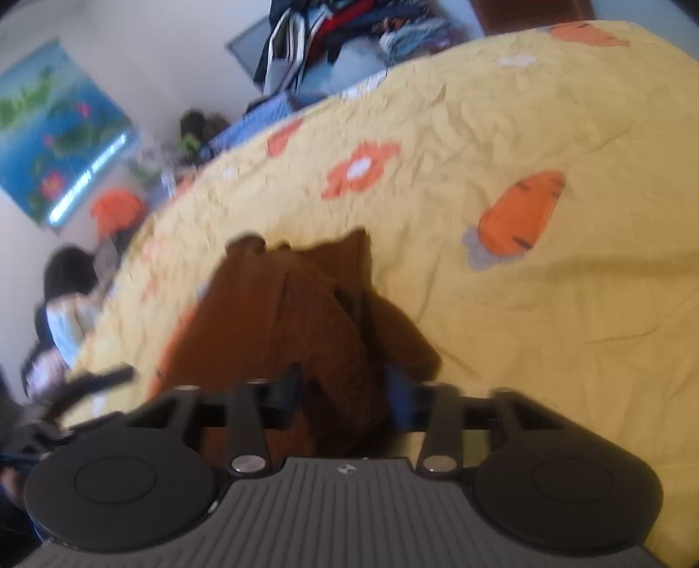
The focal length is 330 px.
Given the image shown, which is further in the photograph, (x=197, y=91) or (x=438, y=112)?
(x=197, y=91)

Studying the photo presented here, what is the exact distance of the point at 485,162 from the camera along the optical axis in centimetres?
23.2

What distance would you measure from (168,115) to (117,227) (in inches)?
71.20

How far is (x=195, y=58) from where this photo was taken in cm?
204.6

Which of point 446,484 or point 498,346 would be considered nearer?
point 446,484

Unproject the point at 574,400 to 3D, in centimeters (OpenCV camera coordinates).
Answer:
(10.3, 4.9, 11.4)

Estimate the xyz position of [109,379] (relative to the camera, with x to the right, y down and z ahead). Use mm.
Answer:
(-226, 84, 242)

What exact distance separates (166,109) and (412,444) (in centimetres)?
338.6

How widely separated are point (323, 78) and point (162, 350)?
1.825 m

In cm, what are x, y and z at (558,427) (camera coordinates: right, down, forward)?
(5.7, 3.6, 6.7)

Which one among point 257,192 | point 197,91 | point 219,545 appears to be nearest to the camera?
point 219,545

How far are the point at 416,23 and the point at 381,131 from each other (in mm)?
1717

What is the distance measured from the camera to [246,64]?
6.838 feet

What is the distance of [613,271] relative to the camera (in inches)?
5.10

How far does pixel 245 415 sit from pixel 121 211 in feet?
5.844

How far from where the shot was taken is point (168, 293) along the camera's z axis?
454mm

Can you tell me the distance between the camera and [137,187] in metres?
2.154

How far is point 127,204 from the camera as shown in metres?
1.380

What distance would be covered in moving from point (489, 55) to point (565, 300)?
0.427 m

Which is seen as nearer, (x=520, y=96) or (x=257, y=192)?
(x=520, y=96)

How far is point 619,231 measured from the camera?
0.136 meters

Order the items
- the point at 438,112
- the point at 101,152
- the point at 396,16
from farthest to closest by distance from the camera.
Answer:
the point at 101,152 → the point at 396,16 → the point at 438,112

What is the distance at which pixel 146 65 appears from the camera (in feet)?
6.725
